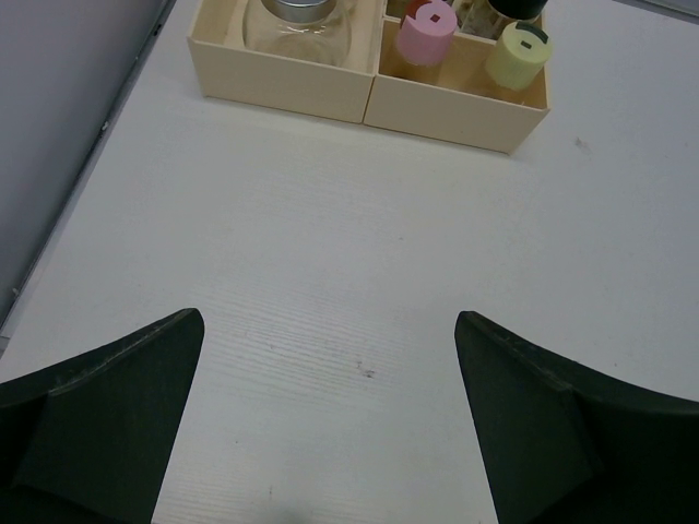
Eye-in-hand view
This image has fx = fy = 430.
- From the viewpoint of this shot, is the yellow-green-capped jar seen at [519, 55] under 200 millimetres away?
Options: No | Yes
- No
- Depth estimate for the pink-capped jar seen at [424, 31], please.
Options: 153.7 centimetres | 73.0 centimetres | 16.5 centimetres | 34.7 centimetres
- 34.7 centimetres
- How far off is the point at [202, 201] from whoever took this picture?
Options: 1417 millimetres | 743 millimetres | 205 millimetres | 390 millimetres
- 390 millimetres
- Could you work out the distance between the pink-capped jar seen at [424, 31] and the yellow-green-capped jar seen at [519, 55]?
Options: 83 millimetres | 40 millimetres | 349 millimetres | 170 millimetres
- 83 millimetres
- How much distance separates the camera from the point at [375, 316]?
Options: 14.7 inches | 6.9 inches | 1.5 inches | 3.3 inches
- 14.7 inches
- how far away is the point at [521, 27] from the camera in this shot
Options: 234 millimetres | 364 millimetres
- 364 millimetres
